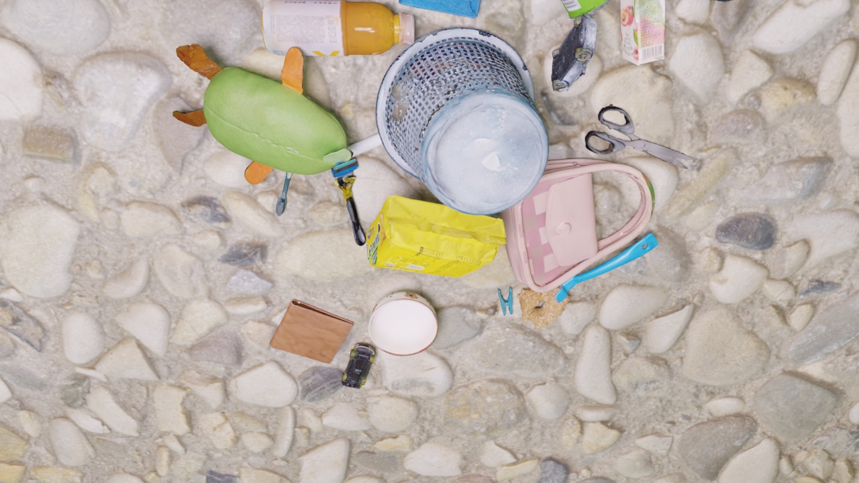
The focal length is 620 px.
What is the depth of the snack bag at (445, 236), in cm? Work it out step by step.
Edge pixels: (370, 224), (506, 242)
Physical size ~ 19.2 cm
Size in pixels = sqrt((506 - 370)**2 + (242 - 224)**2) = 137 px
Distance from the camera = focal length * physical size / size in pixels = 620 * 19.2 / 137 = 86.9 cm
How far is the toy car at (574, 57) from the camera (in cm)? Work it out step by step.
Edge pixels: (596, 24), (552, 87)
Physical size ~ 9.9 cm
Size in pixels = sqrt((596 - 552)**2 + (87 - 24)**2) = 77 px
Distance from the camera = focal length * physical size / size in pixels = 620 * 9.9 / 77 = 79.7 cm
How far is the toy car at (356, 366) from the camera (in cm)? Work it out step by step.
Edge pixels: (366, 344), (351, 387)
Physical size ~ 8.0 cm
Size in pixels = sqrt((366 - 351)**2 + (387 - 344)**2) = 46 px
Distance from the camera = focal length * physical size / size in pixels = 620 * 8.0 / 46 = 107.8 cm
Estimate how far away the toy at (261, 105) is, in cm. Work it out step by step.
Edge pixels: (174, 116), (335, 117)
Physical size ~ 21.4 cm
Size in pixels = sqrt((335 - 174)**2 + (117 - 116)**2) = 161 px
Distance from the camera = focal length * physical size / size in pixels = 620 * 21.4 / 161 = 82.4 cm
